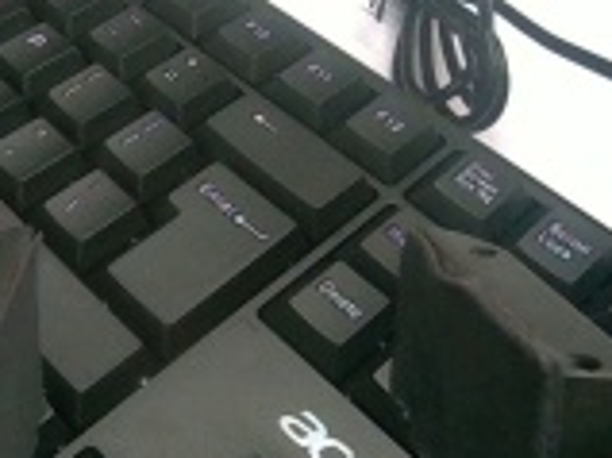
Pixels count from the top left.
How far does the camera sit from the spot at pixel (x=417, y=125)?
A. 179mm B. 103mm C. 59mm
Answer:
A.
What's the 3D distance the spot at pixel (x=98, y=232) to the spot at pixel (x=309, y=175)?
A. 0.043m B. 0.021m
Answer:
A.
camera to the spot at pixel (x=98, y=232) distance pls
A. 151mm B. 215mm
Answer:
A.
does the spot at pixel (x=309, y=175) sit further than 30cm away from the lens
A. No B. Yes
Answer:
A.
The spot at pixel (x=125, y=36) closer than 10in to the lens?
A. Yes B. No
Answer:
A.
